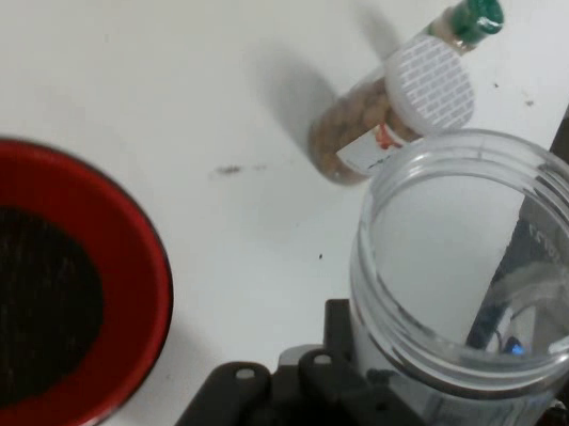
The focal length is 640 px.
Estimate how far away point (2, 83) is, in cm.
38.5
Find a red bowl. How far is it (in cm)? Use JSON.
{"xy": [46, 182], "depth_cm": 34.2}
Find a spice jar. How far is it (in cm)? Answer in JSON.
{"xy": [421, 96], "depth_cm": 40.3}
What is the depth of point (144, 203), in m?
0.415
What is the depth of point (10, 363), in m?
0.332
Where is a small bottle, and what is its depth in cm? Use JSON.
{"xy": [468, 21], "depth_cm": 48.4}
